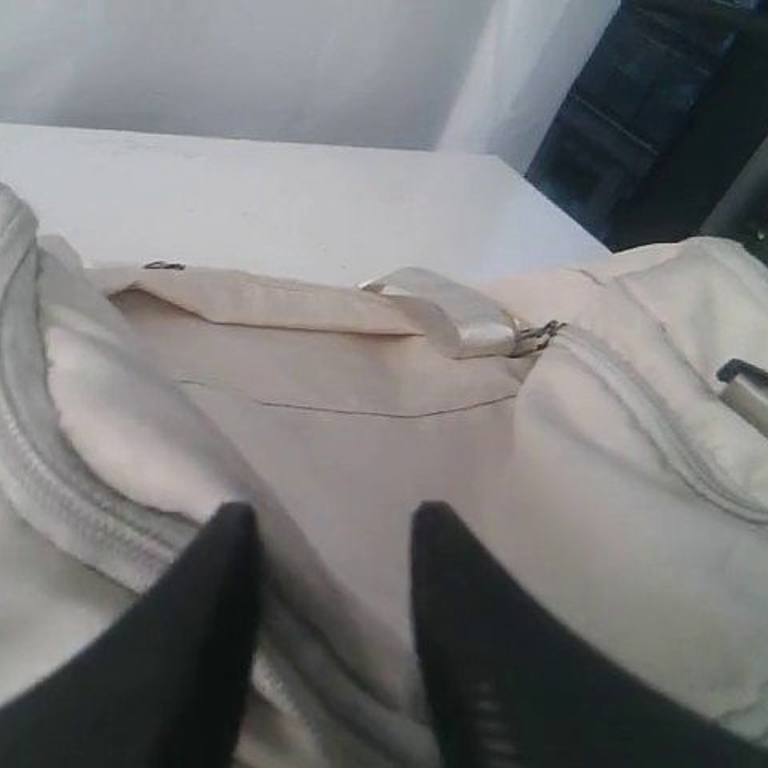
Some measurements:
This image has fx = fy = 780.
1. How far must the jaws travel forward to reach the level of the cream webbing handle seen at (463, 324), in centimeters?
28 centimeters in the pointing direction.
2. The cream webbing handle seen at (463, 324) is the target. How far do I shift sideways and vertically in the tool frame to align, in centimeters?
Shift 7 centimeters to the right and 6 centimeters down.
